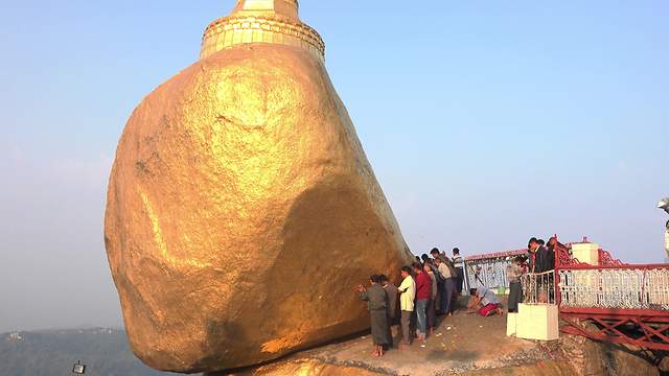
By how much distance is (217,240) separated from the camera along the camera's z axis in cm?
872

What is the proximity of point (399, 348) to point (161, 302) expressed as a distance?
444cm

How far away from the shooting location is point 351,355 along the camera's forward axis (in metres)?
9.70

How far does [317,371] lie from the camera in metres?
9.70

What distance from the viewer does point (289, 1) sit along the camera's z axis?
1237cm

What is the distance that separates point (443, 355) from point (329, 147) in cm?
418

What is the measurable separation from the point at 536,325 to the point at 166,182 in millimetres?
7056

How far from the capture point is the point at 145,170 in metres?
9.73

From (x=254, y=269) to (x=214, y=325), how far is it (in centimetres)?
121

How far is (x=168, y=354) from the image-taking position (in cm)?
958

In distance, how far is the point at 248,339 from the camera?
9.34 metres

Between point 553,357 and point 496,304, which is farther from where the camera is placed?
point 496,304

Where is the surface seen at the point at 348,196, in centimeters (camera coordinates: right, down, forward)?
(26, 16, 948)

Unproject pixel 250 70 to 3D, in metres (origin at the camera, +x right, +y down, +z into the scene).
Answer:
(-1.47, -2.05, 9.05)

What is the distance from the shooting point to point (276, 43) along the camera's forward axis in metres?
11.0

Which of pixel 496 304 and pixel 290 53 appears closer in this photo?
pixel 290 53

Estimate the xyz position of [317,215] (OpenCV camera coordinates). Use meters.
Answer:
(-0.31, 0.49, 9.22)

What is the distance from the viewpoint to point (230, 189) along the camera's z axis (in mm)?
8742

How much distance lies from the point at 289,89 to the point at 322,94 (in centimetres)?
69

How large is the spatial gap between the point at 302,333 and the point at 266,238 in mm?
2296
